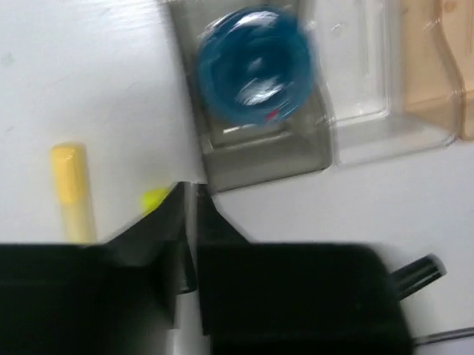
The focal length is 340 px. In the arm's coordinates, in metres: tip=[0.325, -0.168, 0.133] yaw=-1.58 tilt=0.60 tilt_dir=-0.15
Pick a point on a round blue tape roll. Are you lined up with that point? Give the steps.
Round blue tape roll: pixel (254, 53)
Spot straight below the gripper: (184, 129)
Gap right in the picture ≈ 0.036 m
Gap up in the picture ≈ 0.057 m
Picture right, in the arm's axes = (cos(yaw), sin(yaw)) = (cos(-1.58), sin(-1.58)) = (-0.009, -1.000)
Picture up, in the arm's axes = (-sin(yaw), cos(yaw)) = (1.000, -0.009)
Move = gap right × picture right + gap up × picture up = 0.036 × (-0.009, -1.000) + 0.057 × (1.000, -0.009) = (0.057, -0.037) m
New position = tip + move = (0.325, -0.168) + (0.057, -0.037) = (0.382, -0.205) m
Length of the move = √(0.057² + (-0.037)²) = 0.068 m
Lined up (within 0.02 m)? 0.068 ≥ 0.02, so no
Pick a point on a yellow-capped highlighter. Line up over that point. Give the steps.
Yellow-capped highlighter: pixel (68, 154)
Spot straight below the gripper: (184, 129)
Gap right in the picture ≈ -0.089 m
Gap up in the picture ≈ -0.016 m
Picture right, in the arm's axes = (cos(yaw), sin(yaw)) = (cos(-1.58), sin(-1.58)) = (-0.009, -1.000)
Picture up, in the arm's axes = (-sin(yaw), cos(yaw)) = (1.000, -0.009)
Move = gap right × picture right + gap up × picture up = -0.089 × (-0.009, -1.000) + (-0.016) × (1.000, -0.009) = (-0.015, 0.089) m
New position = tip + move = (0.325, -0.168) + (-0.015, 0.089) = (0.310, -0.079) m
Length of the move = √((-0.015)² + 0.089²) = 0.090 m
Lined up before moving (within 0.02 m)? 0.090 ≥ 0.02, so no
